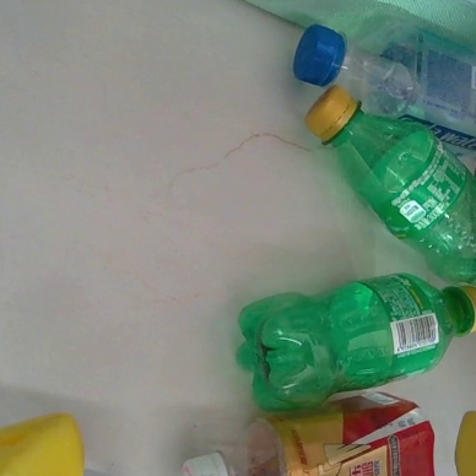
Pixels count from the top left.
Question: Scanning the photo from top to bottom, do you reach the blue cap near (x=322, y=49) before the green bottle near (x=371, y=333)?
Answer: Yes

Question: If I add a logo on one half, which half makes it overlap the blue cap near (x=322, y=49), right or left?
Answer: Right

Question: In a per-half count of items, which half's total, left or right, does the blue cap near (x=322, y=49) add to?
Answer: Right

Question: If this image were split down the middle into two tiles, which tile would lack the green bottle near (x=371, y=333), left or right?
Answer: Left

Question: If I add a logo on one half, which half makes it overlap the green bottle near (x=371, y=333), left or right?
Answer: Right

